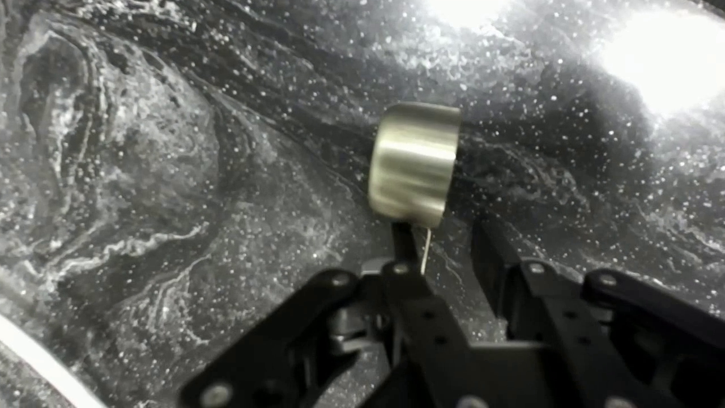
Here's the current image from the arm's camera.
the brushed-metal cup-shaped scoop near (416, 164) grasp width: 26 mm
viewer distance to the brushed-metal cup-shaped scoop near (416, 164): 131 mm
